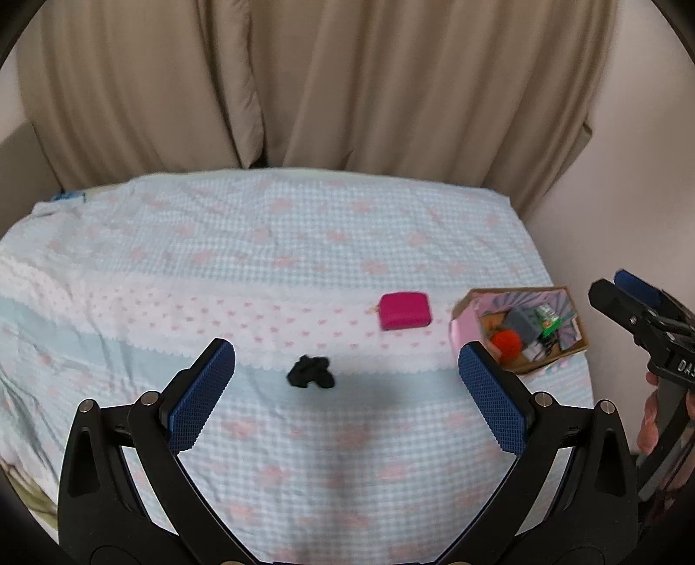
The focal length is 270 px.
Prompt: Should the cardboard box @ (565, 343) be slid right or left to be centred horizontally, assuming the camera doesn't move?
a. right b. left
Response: b.

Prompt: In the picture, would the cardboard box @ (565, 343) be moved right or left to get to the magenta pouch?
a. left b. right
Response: a.

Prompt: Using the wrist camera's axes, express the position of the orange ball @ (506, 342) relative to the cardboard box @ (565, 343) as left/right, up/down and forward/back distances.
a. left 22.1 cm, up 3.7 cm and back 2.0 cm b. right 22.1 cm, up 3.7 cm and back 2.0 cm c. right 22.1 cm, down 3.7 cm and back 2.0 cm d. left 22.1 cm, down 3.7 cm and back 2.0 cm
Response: a.

